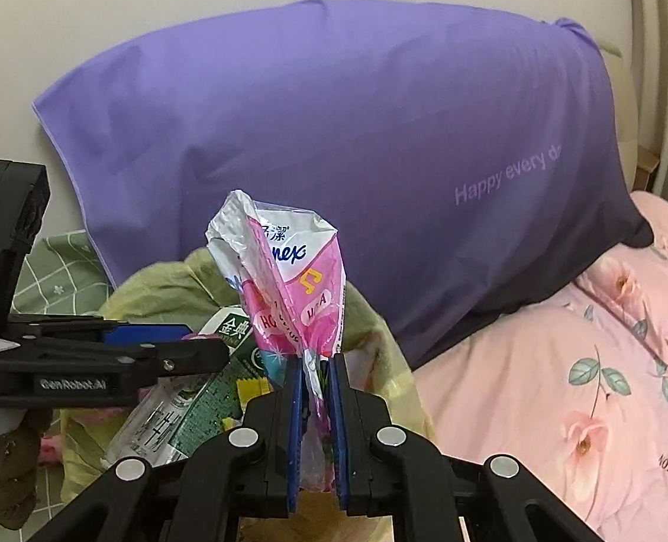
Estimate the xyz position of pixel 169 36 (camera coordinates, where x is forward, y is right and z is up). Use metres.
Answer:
(0.315, -0.178, 0.263)

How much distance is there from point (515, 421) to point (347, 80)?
469mm

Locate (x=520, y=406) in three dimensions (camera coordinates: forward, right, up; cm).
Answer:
(43.2, 26.0, -18.4)

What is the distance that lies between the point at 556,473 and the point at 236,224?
479 mm

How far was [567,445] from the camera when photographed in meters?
0.376

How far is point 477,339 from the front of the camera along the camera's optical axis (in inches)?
21.19

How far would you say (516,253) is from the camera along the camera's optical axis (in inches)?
21.23

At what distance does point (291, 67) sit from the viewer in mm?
338

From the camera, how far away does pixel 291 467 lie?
0.231 feet

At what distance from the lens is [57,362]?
10.7 cm

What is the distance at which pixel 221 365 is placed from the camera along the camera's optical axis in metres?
0.186

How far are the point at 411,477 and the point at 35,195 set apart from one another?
176mm

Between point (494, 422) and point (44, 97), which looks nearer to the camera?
point (44, 97)

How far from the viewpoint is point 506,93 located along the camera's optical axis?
47.4 cm

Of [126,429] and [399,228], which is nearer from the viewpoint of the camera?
[126,429]

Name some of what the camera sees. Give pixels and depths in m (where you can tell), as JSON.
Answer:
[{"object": "bag", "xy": [371, 327], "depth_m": 0.189}, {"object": "large purple pillow", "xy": [371, 127], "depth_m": 0.387}, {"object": "pink floral quilt", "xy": [636, 381]}]

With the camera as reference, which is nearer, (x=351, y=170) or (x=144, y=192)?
(x=144, y=192)

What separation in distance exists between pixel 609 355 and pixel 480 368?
252 mm
